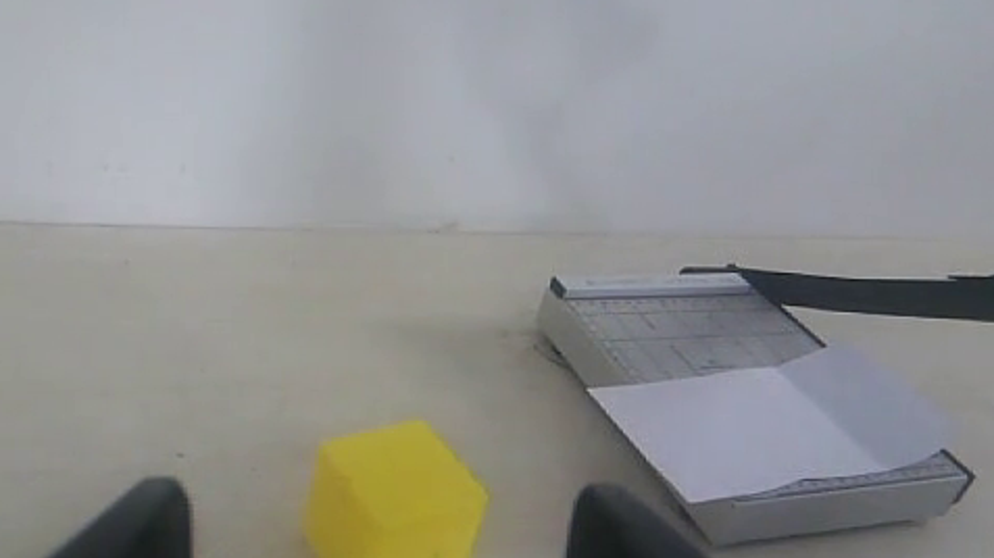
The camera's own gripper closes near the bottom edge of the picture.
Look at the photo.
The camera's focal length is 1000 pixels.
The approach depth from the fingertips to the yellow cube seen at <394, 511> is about 29.4 cm.
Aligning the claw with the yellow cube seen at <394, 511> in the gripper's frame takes 0.9 cm to the right and 17.1 cm down.
